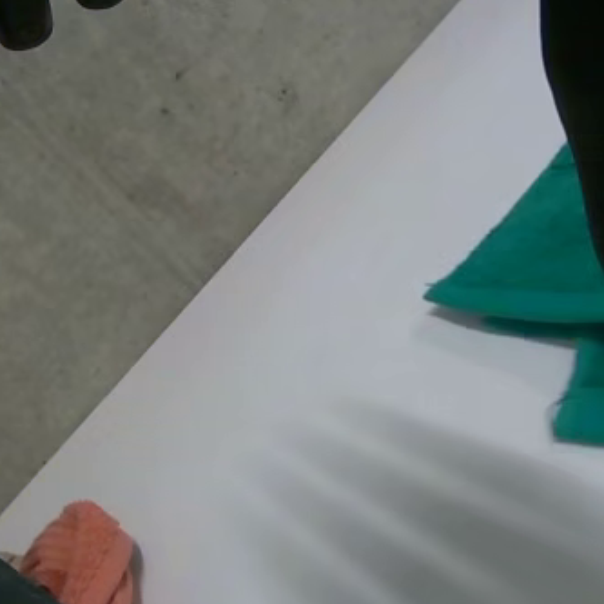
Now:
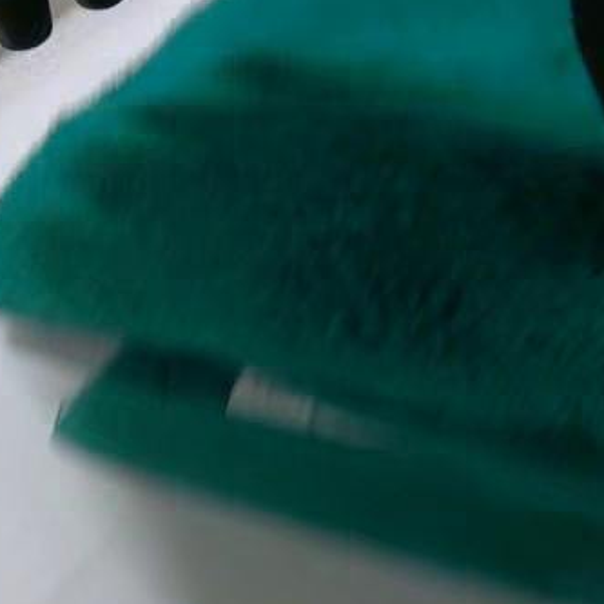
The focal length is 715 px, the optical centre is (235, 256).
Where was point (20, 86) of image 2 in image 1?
[338, 203]
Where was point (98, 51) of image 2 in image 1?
[405, 162]
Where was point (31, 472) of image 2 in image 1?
[564, 471]
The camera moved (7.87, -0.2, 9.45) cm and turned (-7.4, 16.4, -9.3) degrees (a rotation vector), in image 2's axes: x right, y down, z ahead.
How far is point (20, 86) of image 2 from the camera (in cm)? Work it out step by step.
Match in image 1: (338, 203)
Lens distortion: small
Corrected for the turn = (338, 203) rotated by (7.4, -16.4, 9.3) degrees = (148, 110)
Shift in x = 148 - 20 = 128 px
Pixels from centre = 148 - 235 = -87 px
Depth = (focal length × move right - pixels from centre × move ahead) / shift = (715 × 7.87 - (-87) × 9.45) / 128 = (5627.05 - (-822.15)) / 128 = 6449.2 / 128 = 50.4 cm
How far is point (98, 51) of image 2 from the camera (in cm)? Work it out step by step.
Match in image 1: (405, 162)
Lens distortion: small
Corrected for the turn = (405, 162) rotated by (7.4, -16.4, 9.3) degrees = (220, 82)
Shift in x = 220 - 98 = 122 px
Pixels from centre = 220 - 235 = -15 px
Depth = (focal length × move right - pixels from centre × move ahead) / shift = (715 × 7.87 - (-15) × 9.45) / 122 = (5627.05 - (-141.75)) / 122 = 5768.8 / 122 = 47.3 cm
